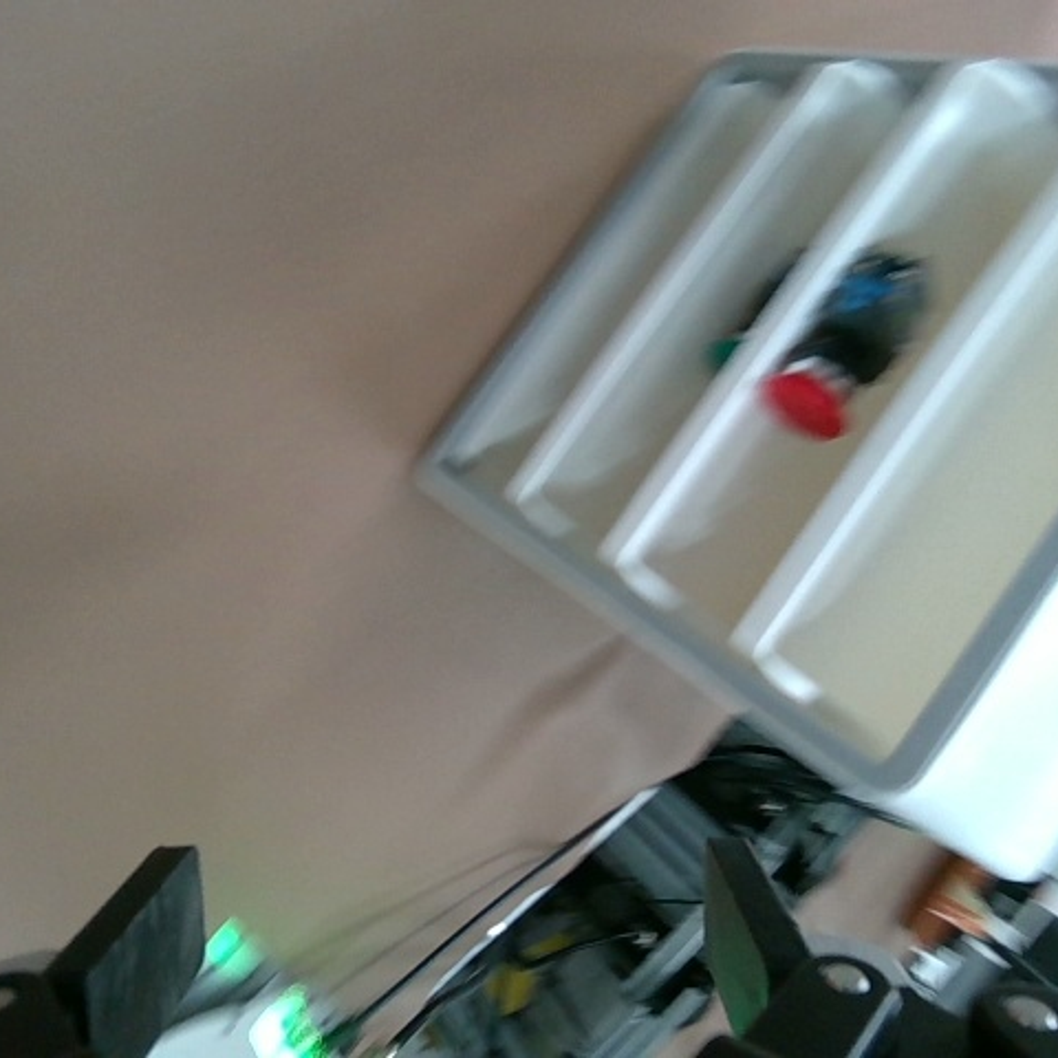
From the viewpoint of this photo, the button @ 812,397 is 35 centimeters away.
Measured end to end, the button @ 812,397 is approximately 4 centimeters.
